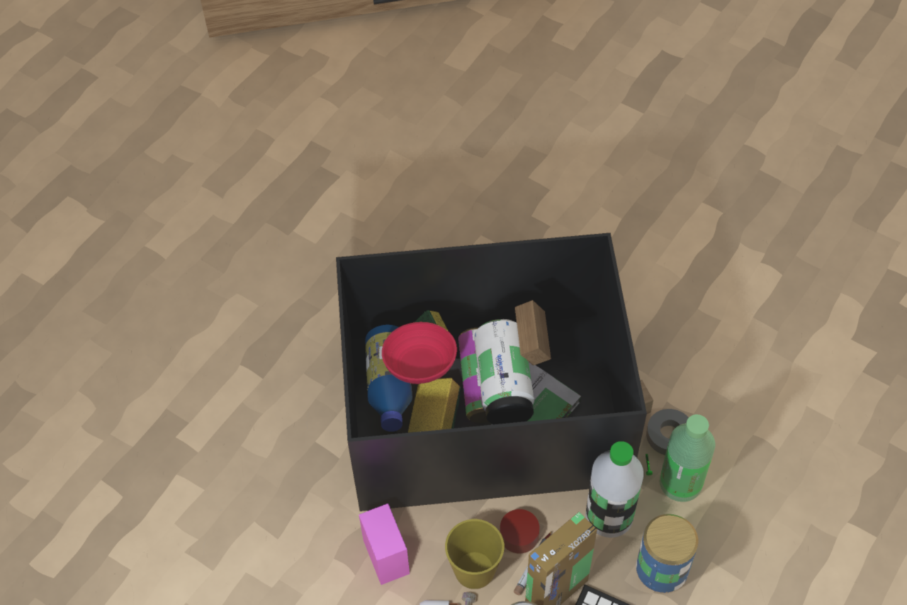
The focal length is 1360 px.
How wide do my fingers need to spread to hold the can seen at column 667, row 552 (meters)? Format: JSON -> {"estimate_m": 0.07}
distance from camera to the bottle seen at column 384, row 382 (meters)? Format: JSON -> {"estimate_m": 1.94}
